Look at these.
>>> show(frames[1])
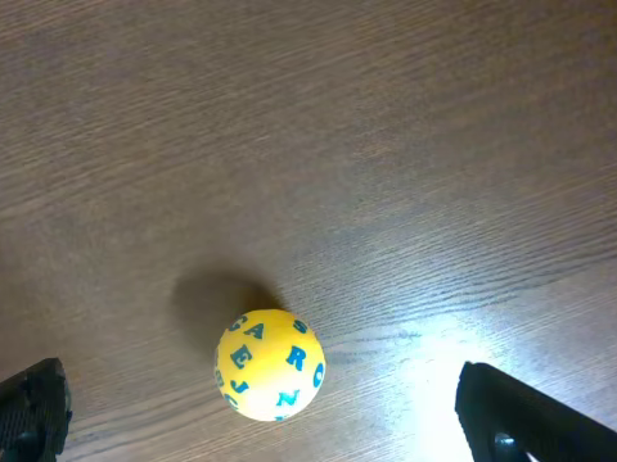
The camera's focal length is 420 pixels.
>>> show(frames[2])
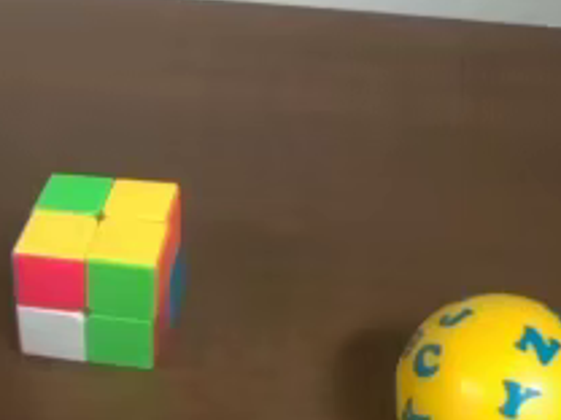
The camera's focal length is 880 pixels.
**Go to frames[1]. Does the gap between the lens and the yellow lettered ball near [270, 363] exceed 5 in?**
Yes

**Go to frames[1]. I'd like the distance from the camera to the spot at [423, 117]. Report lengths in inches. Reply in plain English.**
It's 11.2 in away.

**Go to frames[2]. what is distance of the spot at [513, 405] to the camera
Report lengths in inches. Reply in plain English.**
Roughly 10.1 in.

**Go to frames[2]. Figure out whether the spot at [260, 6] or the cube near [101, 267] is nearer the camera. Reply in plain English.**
The cube near [101, 267] is closer to the camera.

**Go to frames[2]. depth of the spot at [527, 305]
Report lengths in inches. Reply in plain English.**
Approximately 11.0 in.

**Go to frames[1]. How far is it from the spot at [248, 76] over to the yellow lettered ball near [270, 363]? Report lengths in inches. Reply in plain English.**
6.8 in

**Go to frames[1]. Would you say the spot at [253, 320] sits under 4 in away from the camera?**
No

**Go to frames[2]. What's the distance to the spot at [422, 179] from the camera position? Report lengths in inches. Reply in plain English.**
Maybe 17.6 in.

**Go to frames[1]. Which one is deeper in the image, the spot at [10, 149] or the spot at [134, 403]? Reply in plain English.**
That's the spot at [134, 403].

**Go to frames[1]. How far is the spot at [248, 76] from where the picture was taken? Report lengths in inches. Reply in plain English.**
Somewhere near 10.2 in.

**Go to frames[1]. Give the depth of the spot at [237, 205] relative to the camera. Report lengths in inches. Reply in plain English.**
About 10.6 in.

